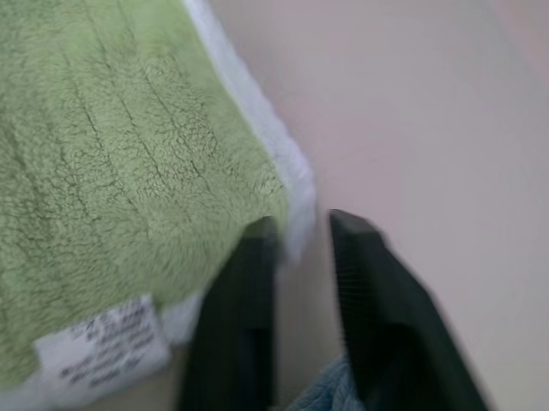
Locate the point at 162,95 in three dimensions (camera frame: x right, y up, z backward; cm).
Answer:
(-3.4, 3.5, -10.6)

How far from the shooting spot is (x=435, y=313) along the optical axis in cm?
6.5

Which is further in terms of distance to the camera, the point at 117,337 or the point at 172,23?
the point at 172,23

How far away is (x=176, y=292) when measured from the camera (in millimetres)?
87

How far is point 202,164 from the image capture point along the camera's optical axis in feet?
0.336

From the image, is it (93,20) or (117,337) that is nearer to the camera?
(117,337)

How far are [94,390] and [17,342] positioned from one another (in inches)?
0.78

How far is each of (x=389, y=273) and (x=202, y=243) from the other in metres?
0.050

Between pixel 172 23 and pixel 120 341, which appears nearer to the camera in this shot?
pixel 120 341

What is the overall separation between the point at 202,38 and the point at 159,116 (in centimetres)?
3.4

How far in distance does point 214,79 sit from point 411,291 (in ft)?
0.289

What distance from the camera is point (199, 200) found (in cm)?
9.9

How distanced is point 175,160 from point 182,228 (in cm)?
2.1

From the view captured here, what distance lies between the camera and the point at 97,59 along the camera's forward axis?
0.105 meters

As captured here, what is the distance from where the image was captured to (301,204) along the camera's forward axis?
106mm

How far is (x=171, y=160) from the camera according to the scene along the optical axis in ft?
0.330

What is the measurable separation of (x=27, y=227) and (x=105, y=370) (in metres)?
0.039

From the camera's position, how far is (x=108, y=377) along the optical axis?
7.4 cm

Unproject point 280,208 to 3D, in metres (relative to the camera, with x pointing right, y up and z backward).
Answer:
(0.003, -0.001, -0.101)

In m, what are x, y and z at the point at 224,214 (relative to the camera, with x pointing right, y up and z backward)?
(-0.013, -0.003, -0.099)

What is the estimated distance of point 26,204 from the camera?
84 mm
